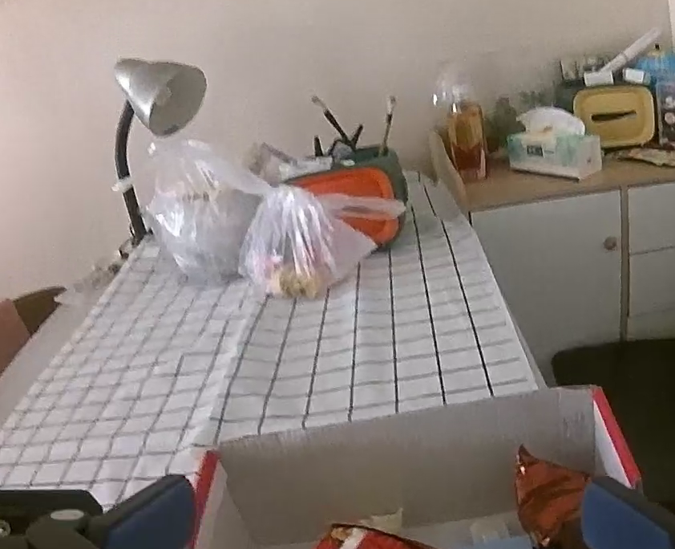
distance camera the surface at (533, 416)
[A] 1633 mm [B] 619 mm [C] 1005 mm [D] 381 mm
[D] 381 mm
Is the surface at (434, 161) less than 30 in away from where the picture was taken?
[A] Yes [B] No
[B] No
